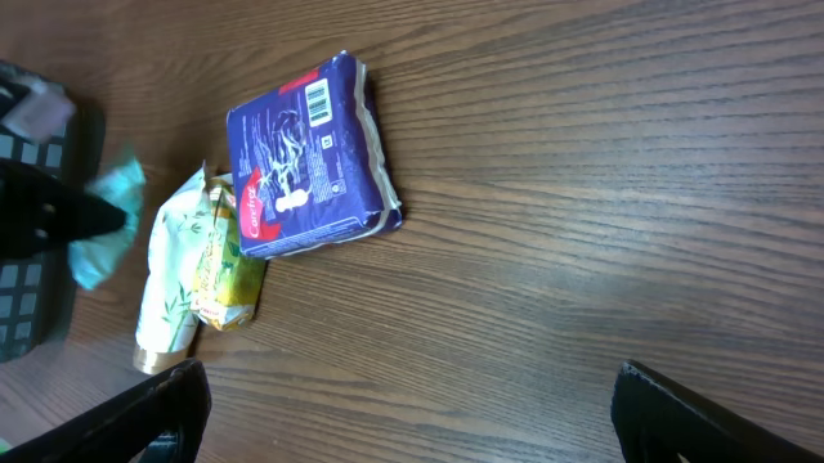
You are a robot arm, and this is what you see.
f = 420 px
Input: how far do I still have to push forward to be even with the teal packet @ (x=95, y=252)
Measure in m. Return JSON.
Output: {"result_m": 0.242}
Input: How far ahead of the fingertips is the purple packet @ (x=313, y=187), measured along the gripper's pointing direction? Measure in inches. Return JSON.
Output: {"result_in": 8.2}
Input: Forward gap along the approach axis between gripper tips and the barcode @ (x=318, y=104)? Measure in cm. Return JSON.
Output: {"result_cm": 23.4}
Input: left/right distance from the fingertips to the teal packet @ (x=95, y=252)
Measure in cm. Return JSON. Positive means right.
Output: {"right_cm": -27.1}
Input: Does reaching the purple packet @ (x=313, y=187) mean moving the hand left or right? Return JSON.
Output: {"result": "left"}
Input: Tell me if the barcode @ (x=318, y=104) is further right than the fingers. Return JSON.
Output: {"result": false}
